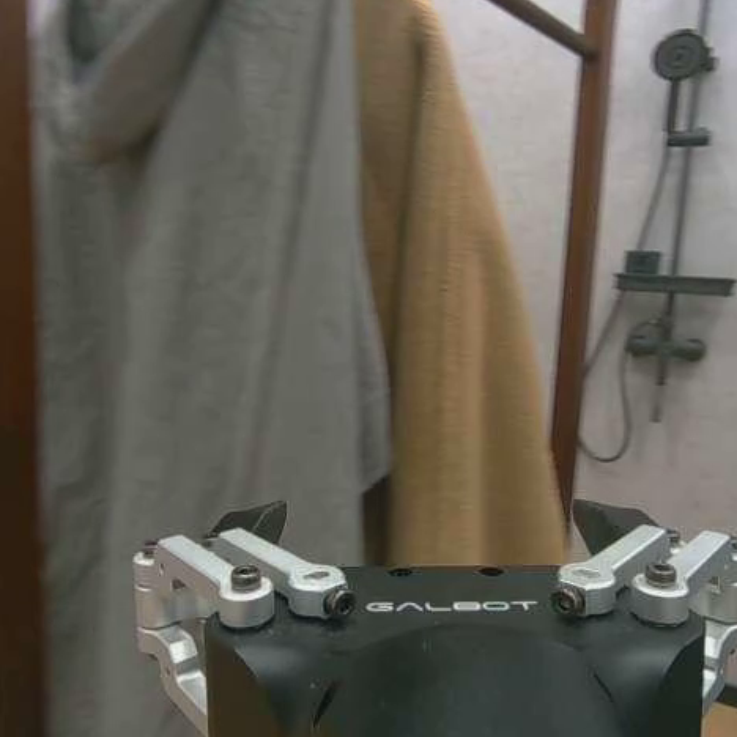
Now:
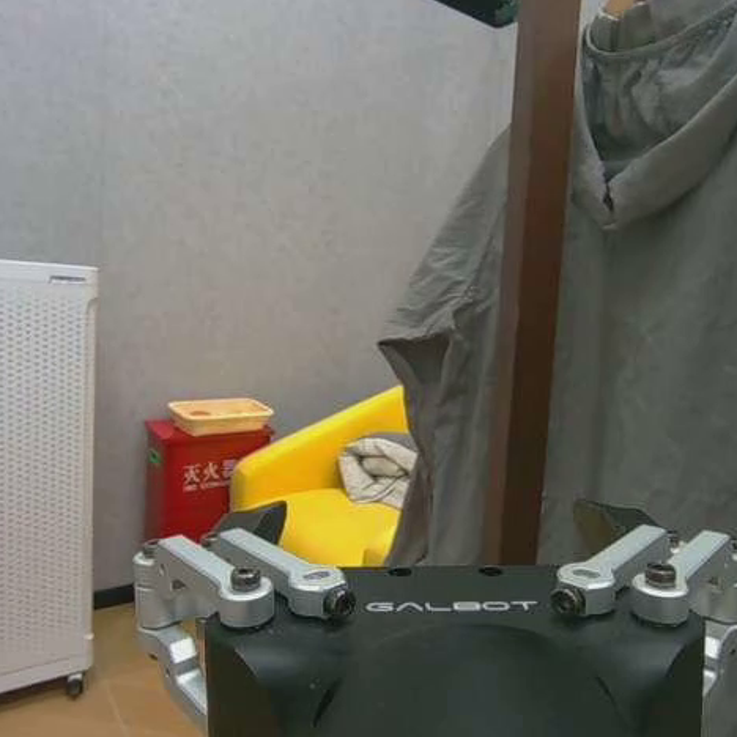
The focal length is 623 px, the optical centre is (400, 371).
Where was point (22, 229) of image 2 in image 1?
out of view
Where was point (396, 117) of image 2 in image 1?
hidden
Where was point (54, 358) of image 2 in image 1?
out of view
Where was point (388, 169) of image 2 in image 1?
hidden
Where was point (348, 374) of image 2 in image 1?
hidden
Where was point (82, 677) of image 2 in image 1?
out of view
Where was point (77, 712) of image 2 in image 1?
out of view
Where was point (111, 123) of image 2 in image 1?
out of view
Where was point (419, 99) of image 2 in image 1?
hidden
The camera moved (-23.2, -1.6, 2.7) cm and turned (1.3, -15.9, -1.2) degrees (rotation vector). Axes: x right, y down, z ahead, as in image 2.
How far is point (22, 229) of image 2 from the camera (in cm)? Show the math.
Same point in image 1: out of view, so can't triangulate
Estimated depth: about 167.5 cm
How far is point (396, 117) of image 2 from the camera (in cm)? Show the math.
Same point in image 1: hidden, so can't triangulate
Estimated depth: about 233.2 cm
